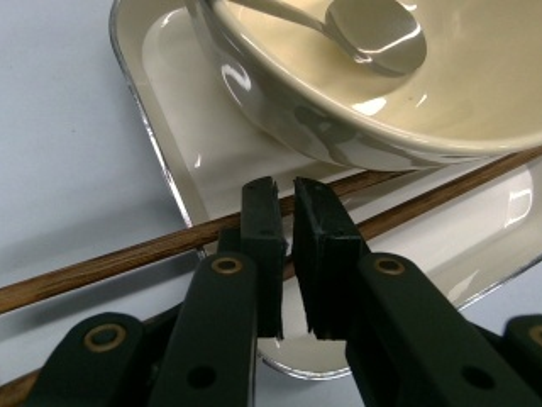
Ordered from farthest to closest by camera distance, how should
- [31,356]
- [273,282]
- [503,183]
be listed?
[503,183]
[31,356]
[273,282]

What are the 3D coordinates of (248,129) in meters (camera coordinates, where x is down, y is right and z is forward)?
(-0.028, -0.009, 0.138)

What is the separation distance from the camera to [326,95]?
7.0 cm

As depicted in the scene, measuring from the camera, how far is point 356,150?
0.09 metres

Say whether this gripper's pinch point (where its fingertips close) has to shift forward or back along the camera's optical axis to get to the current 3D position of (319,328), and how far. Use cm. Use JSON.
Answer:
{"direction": "back", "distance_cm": 3.0}

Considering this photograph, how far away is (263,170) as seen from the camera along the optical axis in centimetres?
13.6

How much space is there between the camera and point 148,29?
136 millimetres

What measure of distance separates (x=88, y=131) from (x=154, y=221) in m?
0.04

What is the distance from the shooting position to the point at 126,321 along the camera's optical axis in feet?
0.20

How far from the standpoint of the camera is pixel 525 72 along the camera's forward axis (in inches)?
4.48

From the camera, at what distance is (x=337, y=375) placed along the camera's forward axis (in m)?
0.12

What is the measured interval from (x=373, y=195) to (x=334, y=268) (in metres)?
0.07

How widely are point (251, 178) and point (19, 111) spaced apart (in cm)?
8.5

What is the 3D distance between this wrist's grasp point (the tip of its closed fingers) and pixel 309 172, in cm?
3.2

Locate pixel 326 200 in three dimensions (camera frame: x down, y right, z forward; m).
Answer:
(-0.001, 0.013, 0.090)

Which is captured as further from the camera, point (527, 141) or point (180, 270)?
point (180, 270)

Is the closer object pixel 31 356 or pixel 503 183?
pixel 31 356

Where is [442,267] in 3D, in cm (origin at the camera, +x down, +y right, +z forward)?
(2.4, 6.5, 14.3)

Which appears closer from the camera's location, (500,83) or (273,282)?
(273,282)

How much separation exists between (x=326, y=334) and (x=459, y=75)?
0.11 meters

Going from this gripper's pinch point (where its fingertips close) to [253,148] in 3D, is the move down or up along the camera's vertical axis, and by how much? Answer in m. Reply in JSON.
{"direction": "up", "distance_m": 0.022}

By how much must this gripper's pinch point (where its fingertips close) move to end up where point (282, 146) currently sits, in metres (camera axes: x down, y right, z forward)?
(-0.023, 0.001, 0.027)

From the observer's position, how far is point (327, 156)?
3.87 inches

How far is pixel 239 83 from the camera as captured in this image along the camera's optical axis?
0.288ft

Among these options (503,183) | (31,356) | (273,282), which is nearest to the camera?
(273,282)

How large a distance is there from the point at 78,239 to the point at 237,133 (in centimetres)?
6.7

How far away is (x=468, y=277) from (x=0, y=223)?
16.9 cm
